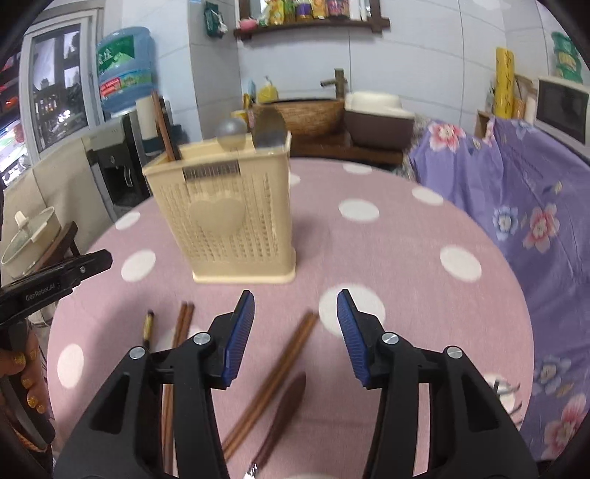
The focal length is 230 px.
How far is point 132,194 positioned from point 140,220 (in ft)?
1.979

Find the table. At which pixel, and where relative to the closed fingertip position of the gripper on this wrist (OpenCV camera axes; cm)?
[406,257], offset (14.7, -1.0, 14.9)

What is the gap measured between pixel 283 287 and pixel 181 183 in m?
0.156

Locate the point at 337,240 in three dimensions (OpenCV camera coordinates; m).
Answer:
(0.059, 0.003, 0.317)

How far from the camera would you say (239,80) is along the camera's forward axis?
0.986 m

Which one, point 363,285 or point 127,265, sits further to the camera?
point 127,265

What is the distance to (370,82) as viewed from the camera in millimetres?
861

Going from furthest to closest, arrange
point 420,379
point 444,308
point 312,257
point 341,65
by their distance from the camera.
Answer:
point 341,65 > point 312,257 > point 444,308 > point 420,379

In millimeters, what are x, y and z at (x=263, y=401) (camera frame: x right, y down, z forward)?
(-27, 135, 151)

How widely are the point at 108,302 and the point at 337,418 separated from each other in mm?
324

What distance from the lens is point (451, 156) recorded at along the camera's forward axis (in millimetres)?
543

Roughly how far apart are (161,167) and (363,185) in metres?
0.387

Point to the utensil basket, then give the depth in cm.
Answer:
(229, 213), 20.1 cm

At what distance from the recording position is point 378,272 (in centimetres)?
26.4

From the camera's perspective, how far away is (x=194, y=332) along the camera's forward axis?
0.209 metres

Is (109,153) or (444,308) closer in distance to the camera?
(444,308)

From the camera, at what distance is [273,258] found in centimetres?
24.2

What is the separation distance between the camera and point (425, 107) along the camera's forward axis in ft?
2.779

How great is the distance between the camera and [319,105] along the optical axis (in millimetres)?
669
